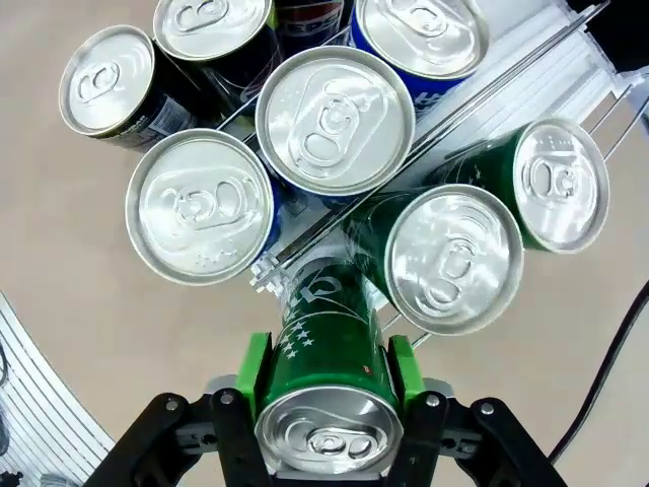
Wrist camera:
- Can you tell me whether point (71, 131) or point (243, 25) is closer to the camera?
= point (243, 25)
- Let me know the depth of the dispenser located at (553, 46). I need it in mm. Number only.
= 240
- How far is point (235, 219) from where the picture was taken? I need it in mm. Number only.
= 113
